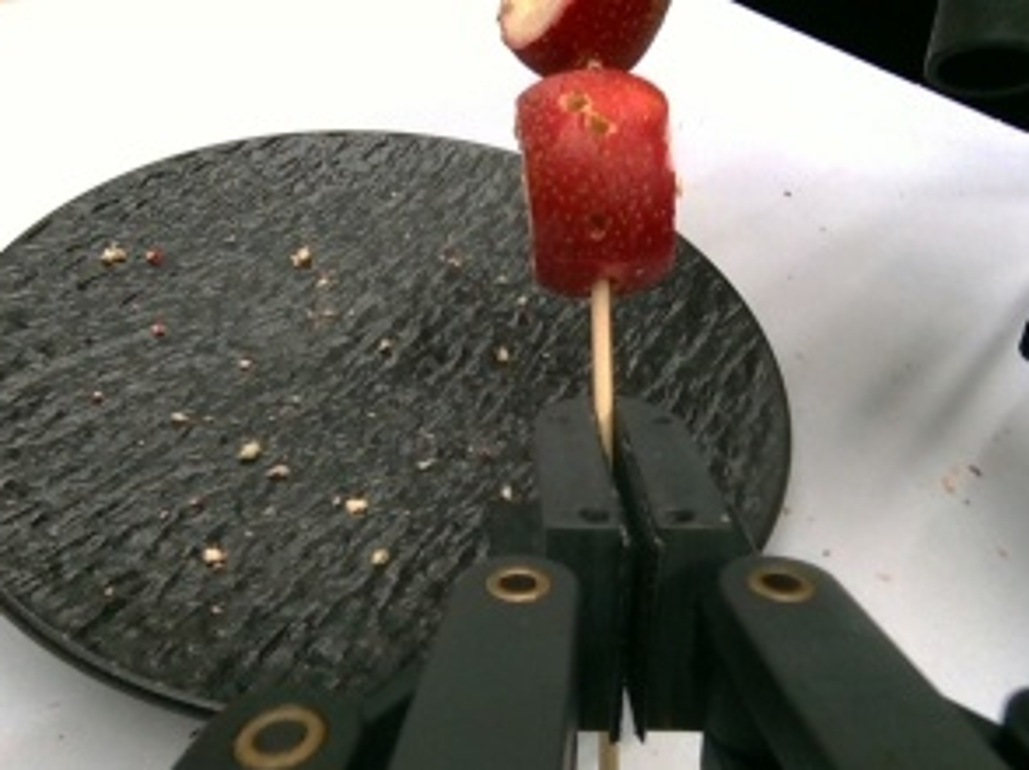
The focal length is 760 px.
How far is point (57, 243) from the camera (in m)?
0.204
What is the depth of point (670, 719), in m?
0.081
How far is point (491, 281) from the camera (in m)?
0.238
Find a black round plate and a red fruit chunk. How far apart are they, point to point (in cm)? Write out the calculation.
Black round plate: pixel (316, 323), depth ≈ 21.4 cm
Red fruit chunk: pixel (561, 36), depth ≈ 10.5 cm
Gap across the image ≈ 6.9 cm
Depth gap = 21.4 - 10.5 = 10.9 cm
Straight-line distance = √(gap across the image² + depth gap²) = √(6.9² + 10.9²) = 12.9 cm
